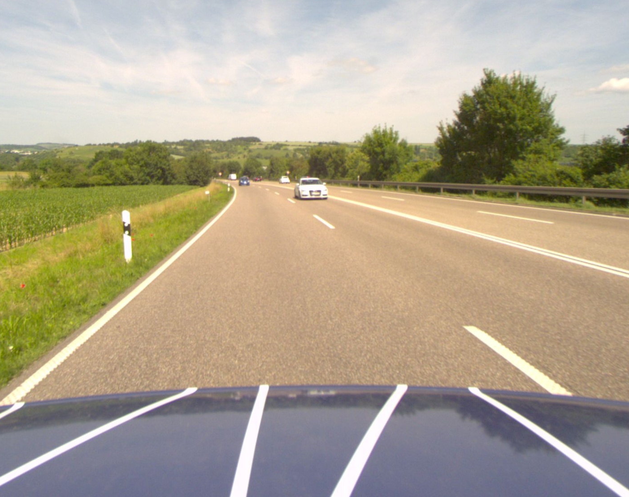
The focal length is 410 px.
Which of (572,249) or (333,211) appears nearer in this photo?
(572,249)

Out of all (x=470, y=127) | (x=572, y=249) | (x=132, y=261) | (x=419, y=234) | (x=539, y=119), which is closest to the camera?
(x=132, y=261)

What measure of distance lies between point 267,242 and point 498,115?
20736 millimetres

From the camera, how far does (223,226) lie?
13.7 metres

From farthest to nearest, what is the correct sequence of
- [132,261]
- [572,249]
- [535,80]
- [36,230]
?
1. [535,80]
2. [36,230]
3. [572,249]
4. [132,261]

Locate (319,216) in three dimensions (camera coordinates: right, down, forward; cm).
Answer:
(11, -134, 1669)

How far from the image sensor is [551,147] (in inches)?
1015

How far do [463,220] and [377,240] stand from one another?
5.45 metres

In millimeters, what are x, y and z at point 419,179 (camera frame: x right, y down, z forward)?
(9214, -6304, 37595)

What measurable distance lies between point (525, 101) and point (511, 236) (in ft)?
58.7

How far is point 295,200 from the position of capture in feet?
86.1

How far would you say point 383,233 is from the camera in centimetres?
1179

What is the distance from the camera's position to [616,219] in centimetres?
1483

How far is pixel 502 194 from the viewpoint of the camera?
81.2 ft

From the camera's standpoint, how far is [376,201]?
2475 cm

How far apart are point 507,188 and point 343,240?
47.1ft

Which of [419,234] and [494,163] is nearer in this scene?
[419,234]

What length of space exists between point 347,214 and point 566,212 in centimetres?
827

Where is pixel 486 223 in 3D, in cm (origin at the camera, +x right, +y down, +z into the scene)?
(541, -89, 1397)

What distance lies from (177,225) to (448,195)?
2000 cm

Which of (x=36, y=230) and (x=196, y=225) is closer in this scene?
(x=196, y=225)

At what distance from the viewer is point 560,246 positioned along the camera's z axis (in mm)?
9802

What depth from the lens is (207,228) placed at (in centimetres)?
1354
